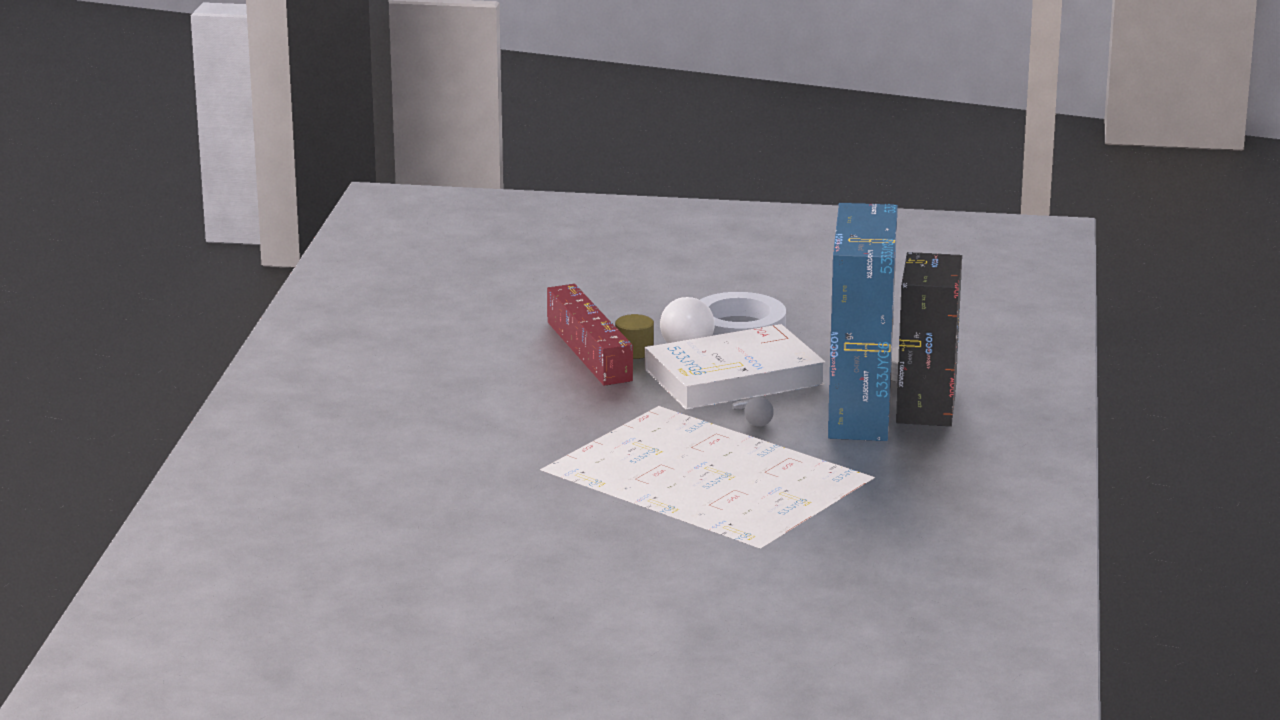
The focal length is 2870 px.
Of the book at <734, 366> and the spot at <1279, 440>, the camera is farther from the spot at <1279, 440>.
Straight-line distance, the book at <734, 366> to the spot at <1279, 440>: 1.82 meters.
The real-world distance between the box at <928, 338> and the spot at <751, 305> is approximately 0.37 meters.
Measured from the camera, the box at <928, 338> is 3.18 meters away.
